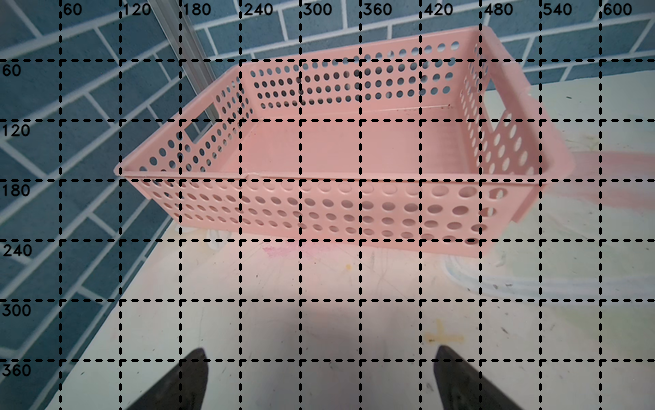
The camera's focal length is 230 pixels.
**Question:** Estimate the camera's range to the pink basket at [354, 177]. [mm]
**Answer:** The camera is separated from the pink basket at [354, 177] by 145 millimeters.

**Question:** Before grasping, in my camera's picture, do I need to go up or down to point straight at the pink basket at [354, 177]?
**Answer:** For the jaws to point directly at the pink basket at [354, 177], the camera frame direction is up.

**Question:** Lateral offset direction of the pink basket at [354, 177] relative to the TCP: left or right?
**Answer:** To grasp the pink basket at [354, 177], the jaws have to slide right.

